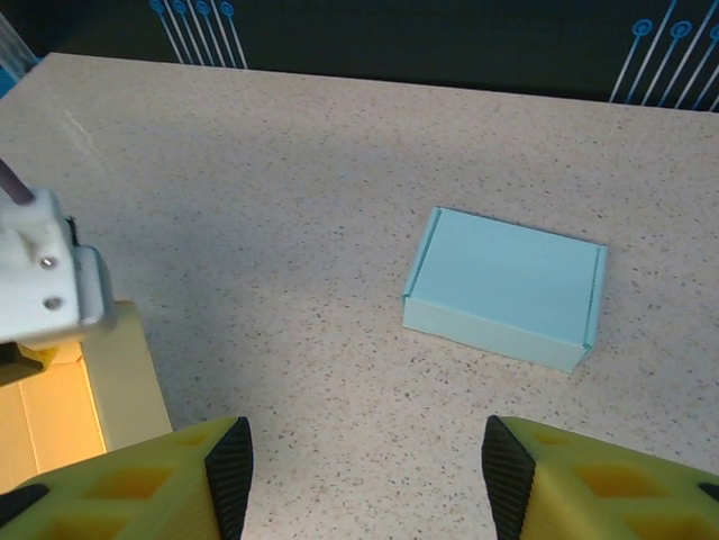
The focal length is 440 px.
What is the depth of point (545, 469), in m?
0.066
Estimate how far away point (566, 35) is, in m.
0.495
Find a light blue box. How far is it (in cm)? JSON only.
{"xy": [512, 291], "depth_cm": 36.4}
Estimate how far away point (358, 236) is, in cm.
46.4
